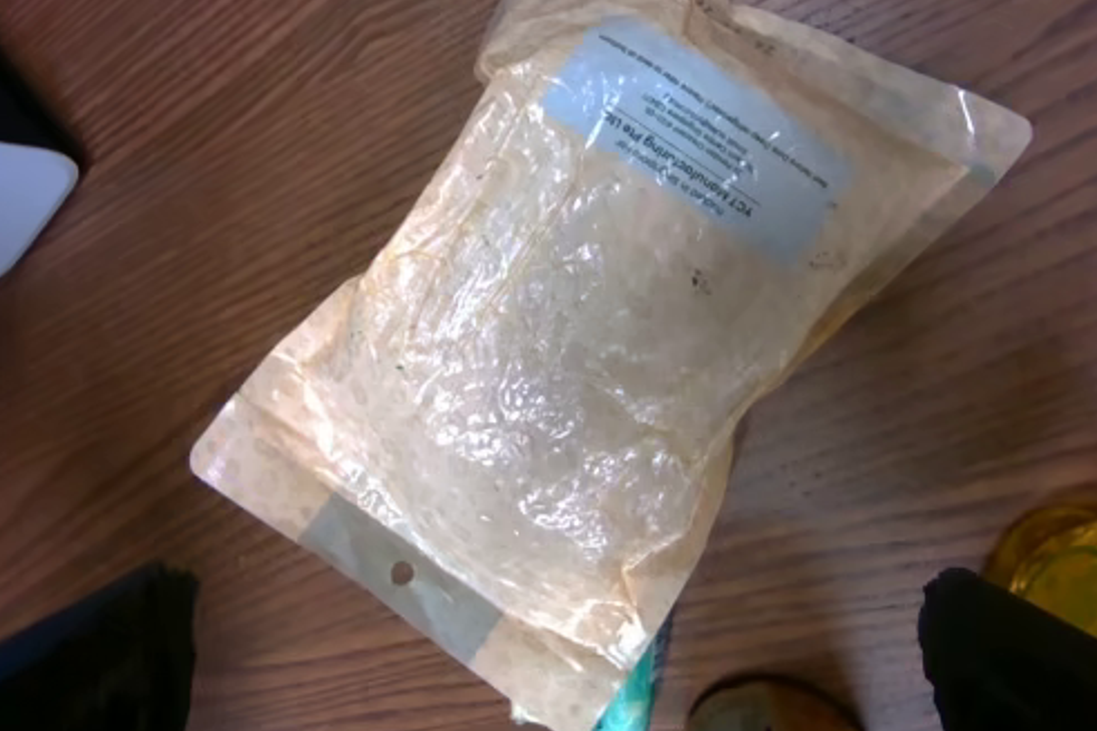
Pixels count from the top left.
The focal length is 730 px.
The white label @ column 660, row 108 is roughly 3.1 cm across.
The scene depth at the packet @ column 704, row 173 is 18.7 cm.
The white label @ column 660, row 108 lies at roughly 18.3 cm from the camera.
In real life, the white label @ column 660, row 108 is about 7.7 cm long.
